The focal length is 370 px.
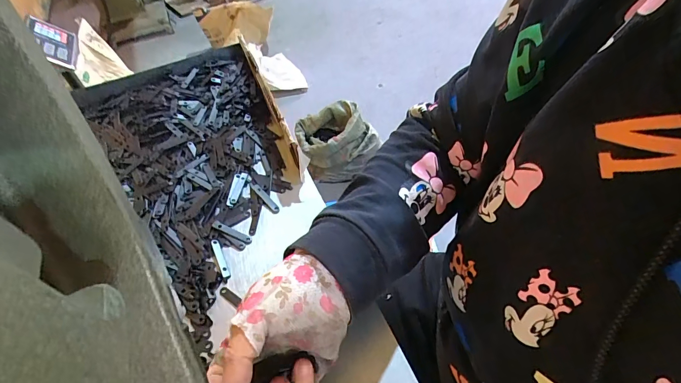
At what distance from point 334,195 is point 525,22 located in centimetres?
139.6

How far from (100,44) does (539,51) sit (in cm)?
195.8

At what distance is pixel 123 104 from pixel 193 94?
104 millimetres

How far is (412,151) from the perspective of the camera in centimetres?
34.4

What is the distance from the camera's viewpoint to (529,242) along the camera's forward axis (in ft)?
0.794

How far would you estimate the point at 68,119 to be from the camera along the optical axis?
0.126m

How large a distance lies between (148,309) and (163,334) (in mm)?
12

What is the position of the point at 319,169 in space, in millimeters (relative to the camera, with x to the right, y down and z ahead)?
(-83, -91, 1506)

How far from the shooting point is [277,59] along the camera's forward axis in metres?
2.081

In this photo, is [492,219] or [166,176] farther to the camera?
[166,176]

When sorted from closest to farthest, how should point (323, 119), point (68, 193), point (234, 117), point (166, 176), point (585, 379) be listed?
point (68, 193) < point (585, 379) < point (166, 176) < point (234, 117) < point (323, 119)

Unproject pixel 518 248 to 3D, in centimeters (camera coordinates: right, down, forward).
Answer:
(12.0, 3.8, 25.0)

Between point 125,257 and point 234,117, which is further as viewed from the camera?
point 234,117

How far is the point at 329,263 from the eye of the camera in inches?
10.59

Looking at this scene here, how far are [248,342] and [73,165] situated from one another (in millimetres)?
154

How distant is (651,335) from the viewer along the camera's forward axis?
19.1 centimetres

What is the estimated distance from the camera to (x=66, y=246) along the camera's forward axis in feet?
0.442

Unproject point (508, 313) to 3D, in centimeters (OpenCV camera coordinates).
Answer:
(11.9, 8.6, 26.2)

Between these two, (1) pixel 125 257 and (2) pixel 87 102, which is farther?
(2) pixel 87 102

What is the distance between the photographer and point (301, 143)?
1.529 metres

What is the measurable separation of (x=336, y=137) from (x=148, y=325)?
48.31 inches

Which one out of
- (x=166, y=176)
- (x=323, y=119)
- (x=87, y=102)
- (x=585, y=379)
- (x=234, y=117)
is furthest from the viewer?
(x=323, y=119)

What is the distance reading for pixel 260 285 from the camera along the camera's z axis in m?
0.260
